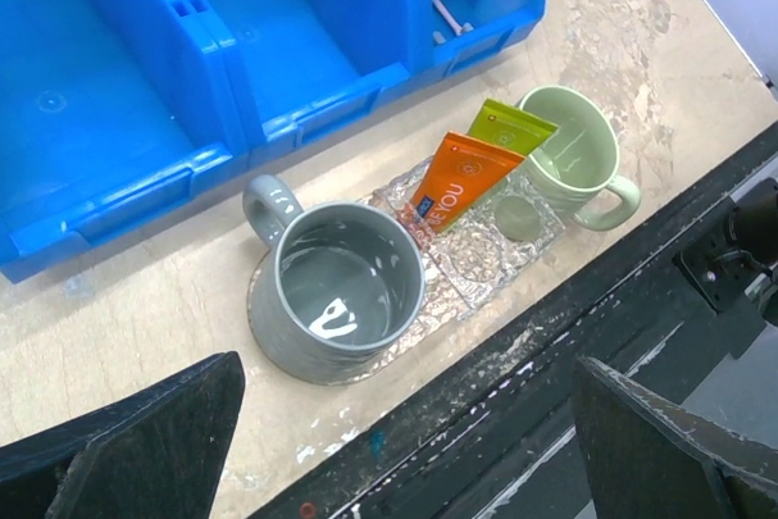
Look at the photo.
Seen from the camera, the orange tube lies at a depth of thirty-one centimetres.
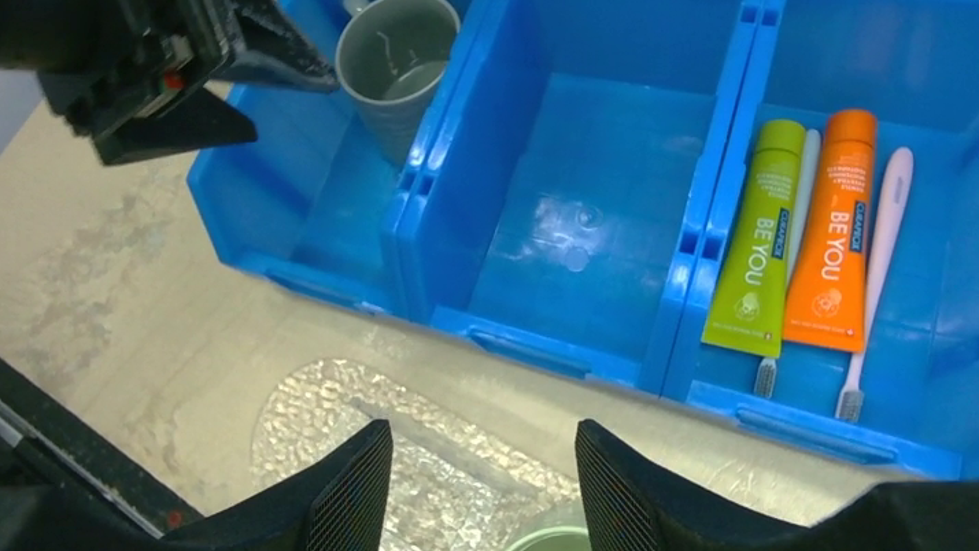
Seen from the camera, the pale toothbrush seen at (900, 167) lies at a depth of thirty-seven centimetres.
